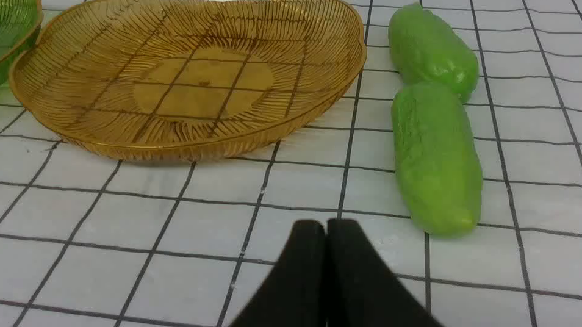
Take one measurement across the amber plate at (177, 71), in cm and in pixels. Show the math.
True span ~ 24.1 cm
Opposite edges: (9, 71), (362, 66)
Span in the image = sqrt((362 - 9)**2 + (71 - 66)**2) = 353 px
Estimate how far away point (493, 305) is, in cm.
26.5
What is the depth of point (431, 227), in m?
0.285
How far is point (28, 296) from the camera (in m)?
0.278
